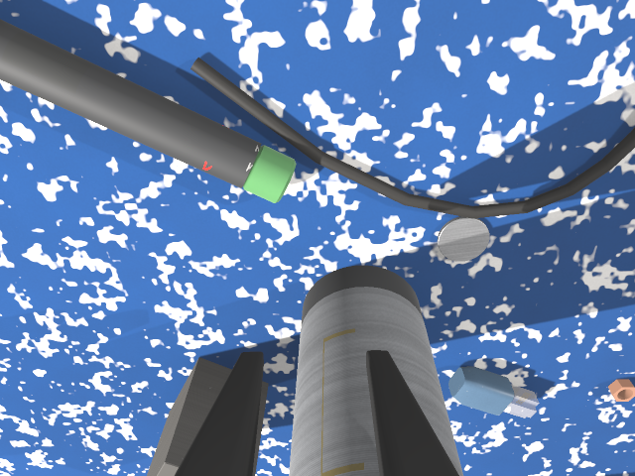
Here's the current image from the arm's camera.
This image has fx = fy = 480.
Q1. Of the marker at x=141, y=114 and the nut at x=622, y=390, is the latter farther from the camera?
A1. yes

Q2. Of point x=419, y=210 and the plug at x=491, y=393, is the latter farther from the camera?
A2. yes

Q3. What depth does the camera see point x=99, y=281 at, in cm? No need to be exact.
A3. 20 centimeters

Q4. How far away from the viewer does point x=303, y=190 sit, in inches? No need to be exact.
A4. 7 inches

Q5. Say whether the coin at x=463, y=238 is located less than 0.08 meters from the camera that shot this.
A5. no

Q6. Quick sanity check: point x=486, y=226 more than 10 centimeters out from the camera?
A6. yes

